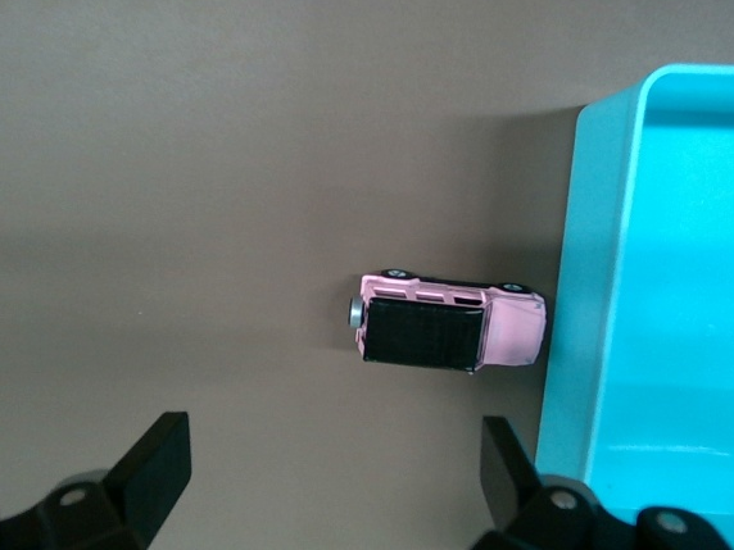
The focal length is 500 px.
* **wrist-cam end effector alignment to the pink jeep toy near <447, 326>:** right by 5.3 cm; up by 0.1 cm
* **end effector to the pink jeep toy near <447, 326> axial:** 11.1 cm
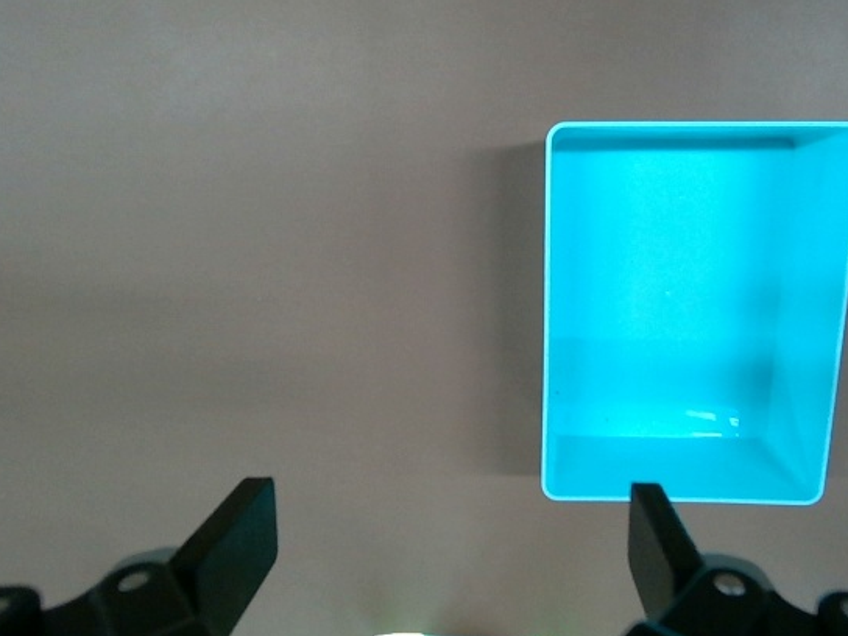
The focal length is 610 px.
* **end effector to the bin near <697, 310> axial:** 39.6 cm
